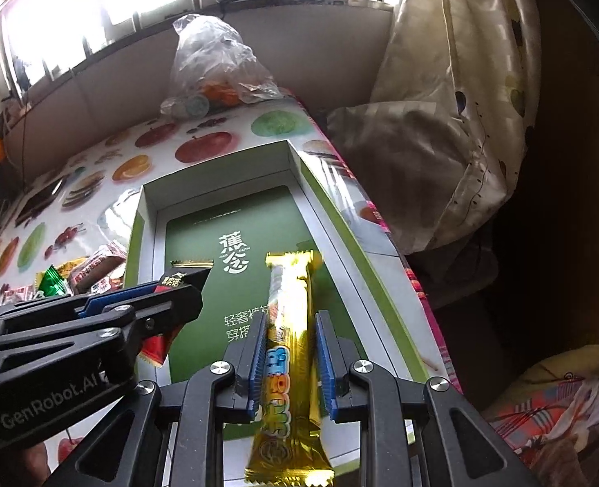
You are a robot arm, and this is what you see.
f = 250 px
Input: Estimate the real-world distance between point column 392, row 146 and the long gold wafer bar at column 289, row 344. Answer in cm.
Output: ~46.1 cm
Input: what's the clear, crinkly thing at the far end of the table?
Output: it's a plastic bag with something orange inside.
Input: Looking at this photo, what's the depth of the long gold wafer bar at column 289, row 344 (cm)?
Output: Approximately 10.5 cm.
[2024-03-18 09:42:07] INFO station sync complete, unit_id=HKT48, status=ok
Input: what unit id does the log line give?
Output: the unit id is HKT48.
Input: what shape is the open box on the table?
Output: it's rectangular.
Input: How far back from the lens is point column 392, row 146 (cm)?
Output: Maybe 45.1 cm.
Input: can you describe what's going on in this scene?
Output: a black gripper with blue-lined jaws is reaching around a snack in a shiny gold wrapper, over an open green and white box. the box sits on a table with a fruit-print cover, with more wrapped snacks off to the left and a clear plastic bag at the back. there's a window at the top left and a pale curtain on the right.
